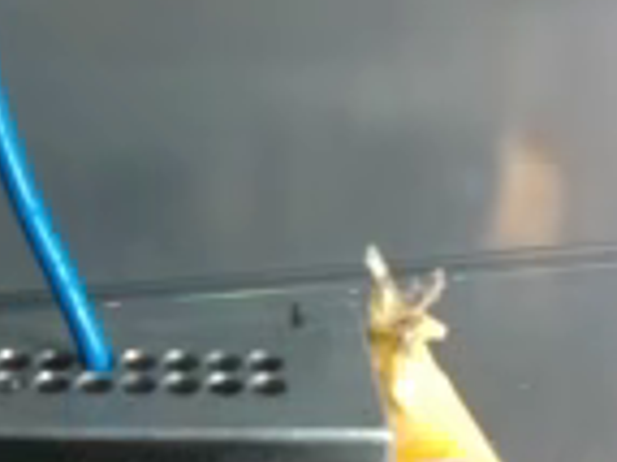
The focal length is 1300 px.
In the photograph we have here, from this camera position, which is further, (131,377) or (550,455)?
(550,455)

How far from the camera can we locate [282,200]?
26.9 cm

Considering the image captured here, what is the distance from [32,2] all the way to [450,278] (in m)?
0.10

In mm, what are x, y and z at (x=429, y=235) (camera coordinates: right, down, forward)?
(24, 1, 266)

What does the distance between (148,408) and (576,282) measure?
168 mm

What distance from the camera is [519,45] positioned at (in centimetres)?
25.8

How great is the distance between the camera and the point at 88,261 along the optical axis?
0.898 feet

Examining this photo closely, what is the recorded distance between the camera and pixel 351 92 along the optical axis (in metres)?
0.26

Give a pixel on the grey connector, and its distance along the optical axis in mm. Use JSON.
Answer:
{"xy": [140, 403], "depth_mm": 108}

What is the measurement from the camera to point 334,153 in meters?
0.27

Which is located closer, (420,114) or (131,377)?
(131,377)

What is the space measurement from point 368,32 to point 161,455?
168 millimetres

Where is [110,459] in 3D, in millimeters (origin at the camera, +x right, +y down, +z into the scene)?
(-16, 19, 105)

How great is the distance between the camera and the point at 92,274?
274 mm

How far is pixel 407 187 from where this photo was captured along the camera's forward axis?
0.27 m

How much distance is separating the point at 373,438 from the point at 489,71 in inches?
6.40

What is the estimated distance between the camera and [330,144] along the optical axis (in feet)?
0.87
